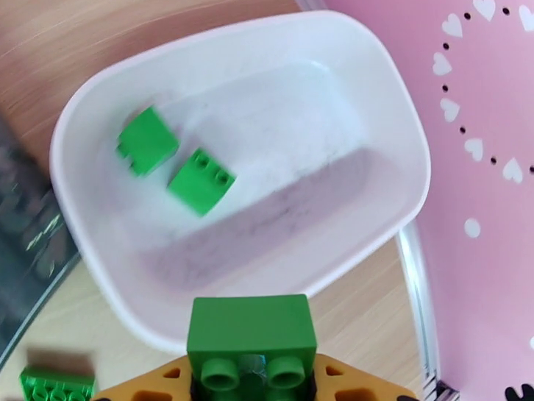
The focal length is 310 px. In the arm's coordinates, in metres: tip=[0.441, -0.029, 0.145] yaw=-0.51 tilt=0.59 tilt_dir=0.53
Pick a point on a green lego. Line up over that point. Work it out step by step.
Green lego: at (251, 339)
Where the gripper would land: (256, 372)
Offset right in the image ≈ -0.008 m
Offset up in the image ≈ 0.020 m
Image right, in the arm's axes = (cos(yaw), sin(yaw)) = (cos(-0.51), sin(-0.51)) = (0.873, -0.488)
Image up, in the arm's axes = (-sin(yaw), cos(yaw)) = (0.488, 0.873)
Move = offset right · image right + offset up · image up = -0.008 · (0.873, -0.488) + 0.020 · (0.488, 0.873) = (0.003, 0.021) m
New position = tip + move = (0.441, -0.029) + (0.003, 0.021) = (0.444, -0.008) m
Distance to move = √(0.003² + 0.021²) = 0.021 m
Lined up before the move (within 0.02 m)? 0.021 ≥ 0.02, so no
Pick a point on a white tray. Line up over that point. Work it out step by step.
White tray: at (291, 112)
Where the gripper would land: (256, 372)
Offset right in the image ≈ 0.078 m
Offset up in the image ≈ 0.137 m
Image right, in the arm's axes = (cos(yaw), sin(yaw)) = (cos(-0.51), sin(-0.51)) = (0.873, -0.488)
Image up, in the arm's axes = (-sin(yaw), cos(yaw)) = (0.488, 0.873)
Move = offset right · image right + offset up · image up = 0.078 · (0.873, -0.488) + 0.137 · (0.488, 0.873) = (0.135, 0.082) m
New position = tip + move = (0.441, -0.029) + (0.135, 0.082) = (0.576, 0.053) m
Distance to move = √(0.135² + 0.082²) = 0.158 m
Lined up before the move (within 0.02 m)? 0.158 ≥ 0.02, so no
